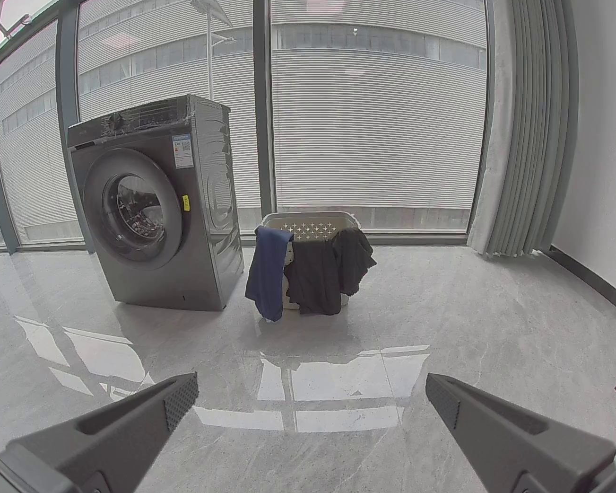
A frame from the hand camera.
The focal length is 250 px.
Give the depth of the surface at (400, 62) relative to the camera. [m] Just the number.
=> 1.23
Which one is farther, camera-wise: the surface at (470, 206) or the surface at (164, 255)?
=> surface at (470, 206)
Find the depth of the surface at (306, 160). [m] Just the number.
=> 1.49
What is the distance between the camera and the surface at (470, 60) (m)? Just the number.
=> 1.19
